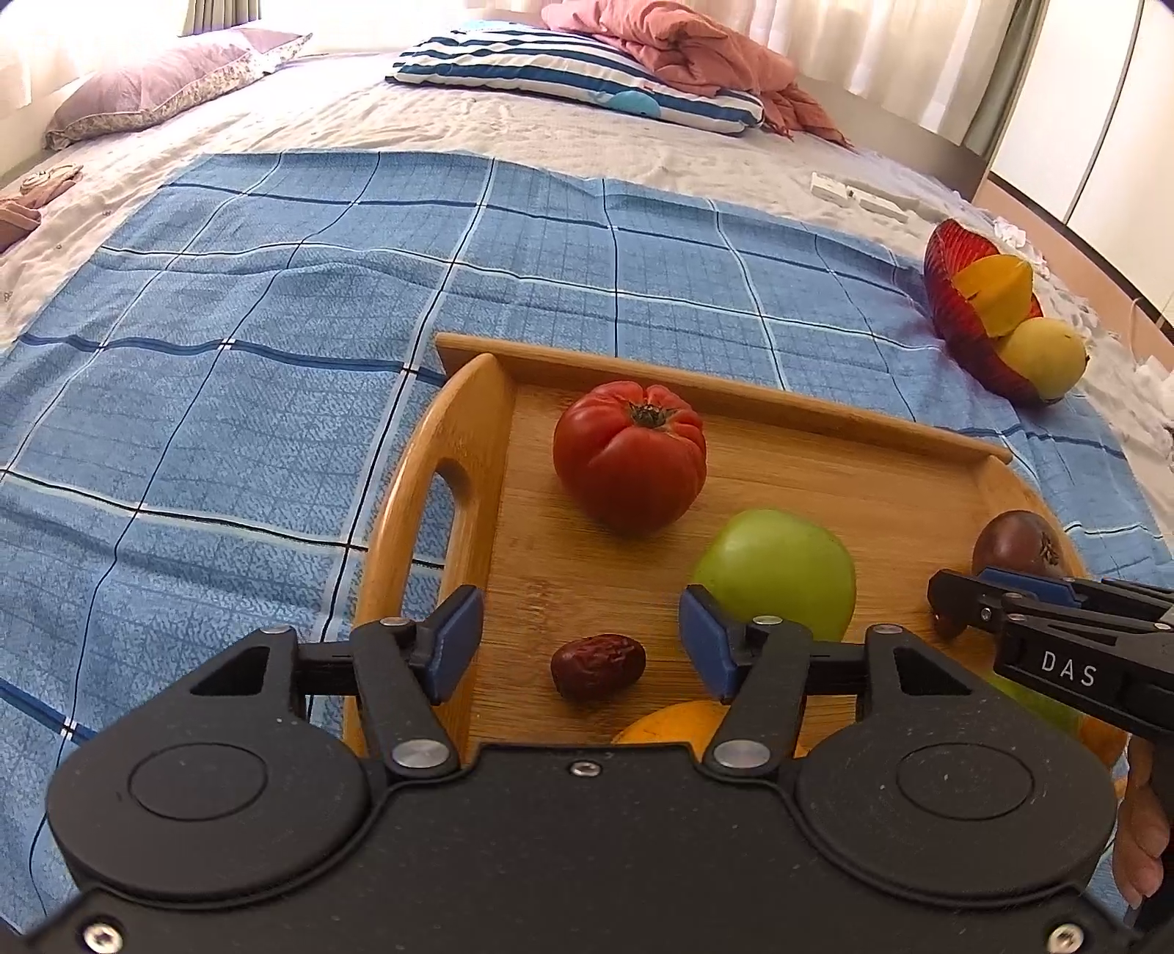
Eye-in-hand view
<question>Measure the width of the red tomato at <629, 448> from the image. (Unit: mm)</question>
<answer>approximately 58 mm</answer>
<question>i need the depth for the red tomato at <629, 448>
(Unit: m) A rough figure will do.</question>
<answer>approximately 0.19 m</answer>
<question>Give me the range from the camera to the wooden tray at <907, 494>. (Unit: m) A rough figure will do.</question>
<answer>approximately 0.27 m</answer>
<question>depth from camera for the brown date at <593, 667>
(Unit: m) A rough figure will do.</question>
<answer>approximately 0.16 m</answer>
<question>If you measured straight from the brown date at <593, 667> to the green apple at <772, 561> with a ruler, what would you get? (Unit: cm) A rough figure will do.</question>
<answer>approximately 6 cm</answer>
